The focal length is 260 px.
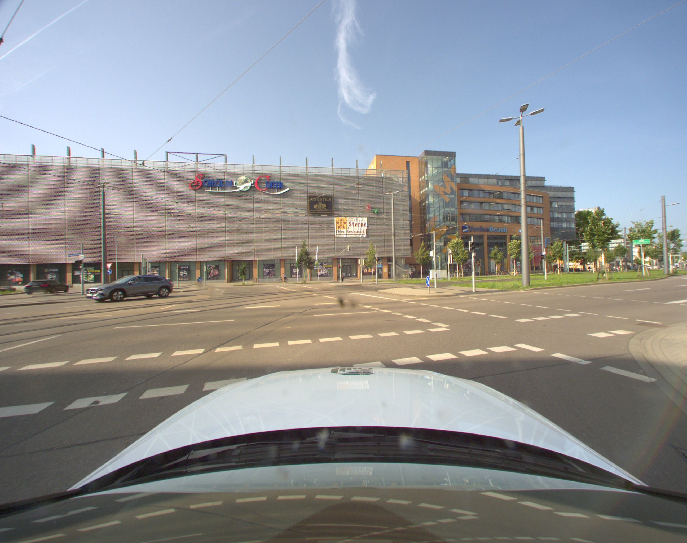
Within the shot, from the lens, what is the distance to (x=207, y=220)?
164 feet

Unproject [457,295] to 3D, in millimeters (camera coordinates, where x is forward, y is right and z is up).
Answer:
(14146, 5980, -1395)

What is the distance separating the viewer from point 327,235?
5344 centimetres

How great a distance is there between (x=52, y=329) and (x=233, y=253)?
45843 millimetres

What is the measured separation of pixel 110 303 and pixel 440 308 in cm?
1821

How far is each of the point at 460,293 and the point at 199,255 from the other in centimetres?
4928

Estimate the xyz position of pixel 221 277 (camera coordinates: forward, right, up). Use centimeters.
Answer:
(5048, -2479, -152)

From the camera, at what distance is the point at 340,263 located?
45.6m

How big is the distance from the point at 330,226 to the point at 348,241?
4.84 m

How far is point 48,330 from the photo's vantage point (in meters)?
7.07

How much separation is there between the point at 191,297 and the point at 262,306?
10.1 metres

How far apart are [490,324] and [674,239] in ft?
153

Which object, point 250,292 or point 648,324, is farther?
point 250,292

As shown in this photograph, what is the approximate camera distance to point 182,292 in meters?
23.7

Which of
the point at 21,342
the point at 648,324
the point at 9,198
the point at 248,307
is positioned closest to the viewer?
the point at 21,342

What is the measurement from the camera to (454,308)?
9.66m

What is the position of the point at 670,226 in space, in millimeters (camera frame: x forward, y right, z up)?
(33162, 41589, 5598)

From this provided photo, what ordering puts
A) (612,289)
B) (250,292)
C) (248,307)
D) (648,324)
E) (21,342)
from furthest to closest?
1. (250,292)
2. (612,289)
3. (248,307)
4. (648,324)
5. (21,342)

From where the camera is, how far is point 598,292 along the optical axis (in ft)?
45.9

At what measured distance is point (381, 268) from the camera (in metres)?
55.5

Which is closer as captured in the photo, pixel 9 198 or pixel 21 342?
pixel 21 342

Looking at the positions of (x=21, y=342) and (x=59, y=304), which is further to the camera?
(x=59, y=304)

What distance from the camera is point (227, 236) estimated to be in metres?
50.0
